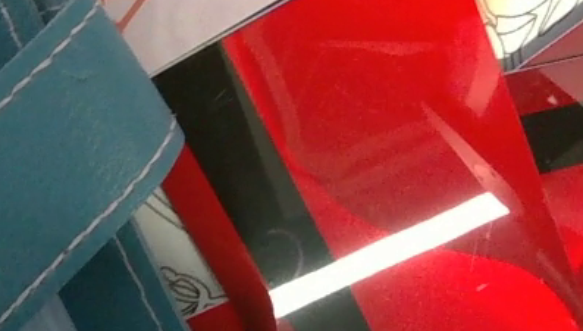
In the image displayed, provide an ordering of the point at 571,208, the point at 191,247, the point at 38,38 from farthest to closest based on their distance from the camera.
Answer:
1. the point at 571,208
2. the point at 191,247
3. the point at 38,38

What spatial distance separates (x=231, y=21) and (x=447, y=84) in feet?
0.116

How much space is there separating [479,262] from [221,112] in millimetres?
52

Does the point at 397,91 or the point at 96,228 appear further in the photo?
the point at 397,91

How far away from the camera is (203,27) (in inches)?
3.33

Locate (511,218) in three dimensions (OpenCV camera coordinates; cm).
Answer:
(3.7, 0.9, 10.9)

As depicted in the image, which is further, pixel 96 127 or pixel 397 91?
pixel 397 91

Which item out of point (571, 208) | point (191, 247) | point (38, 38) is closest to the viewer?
point (38, 38)

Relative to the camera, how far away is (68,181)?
68 mm

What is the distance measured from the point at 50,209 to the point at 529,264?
0.081m

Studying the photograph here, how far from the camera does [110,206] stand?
71 mm

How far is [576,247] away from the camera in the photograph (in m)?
0.116

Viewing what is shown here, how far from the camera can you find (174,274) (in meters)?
0.093

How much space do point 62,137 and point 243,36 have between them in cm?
3.0

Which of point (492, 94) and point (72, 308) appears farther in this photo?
point (492, 94)

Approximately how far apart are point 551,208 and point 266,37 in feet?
0.193

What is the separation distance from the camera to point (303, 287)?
9.9cm

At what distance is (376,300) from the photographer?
0.104 m

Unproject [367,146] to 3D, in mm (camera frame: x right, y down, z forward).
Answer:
(11, -3, 97)

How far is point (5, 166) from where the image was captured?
2.57 inches

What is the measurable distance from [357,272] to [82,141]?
5.1cm

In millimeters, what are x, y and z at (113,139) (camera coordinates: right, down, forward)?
(-20, -3, 70)

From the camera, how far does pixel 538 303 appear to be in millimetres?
115
